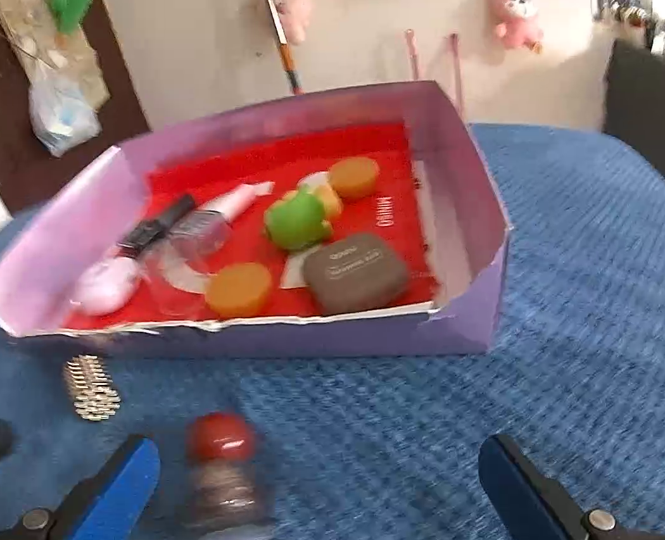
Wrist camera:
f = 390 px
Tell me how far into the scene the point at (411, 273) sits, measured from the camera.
roughly 20.7 cm

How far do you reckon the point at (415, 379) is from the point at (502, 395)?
roughly 3.9 cm

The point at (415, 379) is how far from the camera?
roughly 16.0 cm

